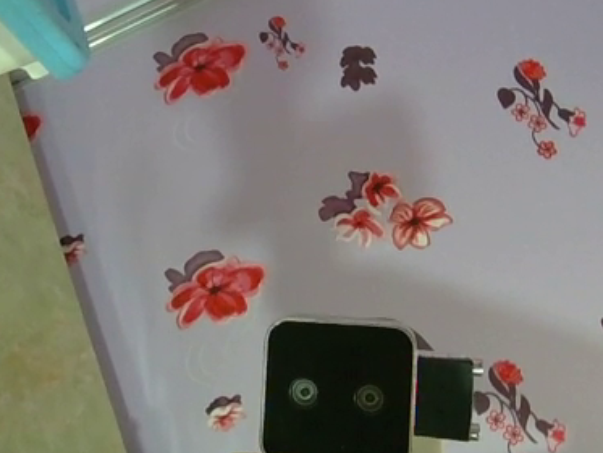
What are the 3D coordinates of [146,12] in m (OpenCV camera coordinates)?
(-0.194, -0.267, 0.787)

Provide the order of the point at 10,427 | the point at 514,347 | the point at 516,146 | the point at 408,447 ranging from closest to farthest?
the point at 408,447 < the point at 10,427 < the point at 514,347 < the point at 516,146

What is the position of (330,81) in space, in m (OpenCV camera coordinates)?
(0.034, -0.173, 0.771)

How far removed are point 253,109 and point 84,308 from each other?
313mm

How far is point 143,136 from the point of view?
778 millimetres

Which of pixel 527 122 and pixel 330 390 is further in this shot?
pixel 527 122

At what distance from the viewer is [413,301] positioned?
709 millimetres

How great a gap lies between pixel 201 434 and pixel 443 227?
0.356 metres

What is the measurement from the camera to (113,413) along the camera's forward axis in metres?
0.638

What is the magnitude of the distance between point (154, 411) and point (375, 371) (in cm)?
58.9

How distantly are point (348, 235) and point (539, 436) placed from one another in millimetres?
290

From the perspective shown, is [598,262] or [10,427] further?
[598,262]

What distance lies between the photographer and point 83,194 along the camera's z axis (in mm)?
770

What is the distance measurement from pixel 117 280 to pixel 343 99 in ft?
1.131

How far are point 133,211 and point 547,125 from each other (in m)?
0.488

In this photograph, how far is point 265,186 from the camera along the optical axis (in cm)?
75.1

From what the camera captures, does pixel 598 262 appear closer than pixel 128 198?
Yes

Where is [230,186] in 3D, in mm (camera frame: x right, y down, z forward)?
(-85, -47, 755)

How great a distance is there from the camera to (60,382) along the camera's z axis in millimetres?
552

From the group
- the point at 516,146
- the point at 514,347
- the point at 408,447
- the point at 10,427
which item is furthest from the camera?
the point at 516,146

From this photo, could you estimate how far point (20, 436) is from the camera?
456mm

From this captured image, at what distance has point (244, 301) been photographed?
0.724 m

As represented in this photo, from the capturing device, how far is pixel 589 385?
0.676 m
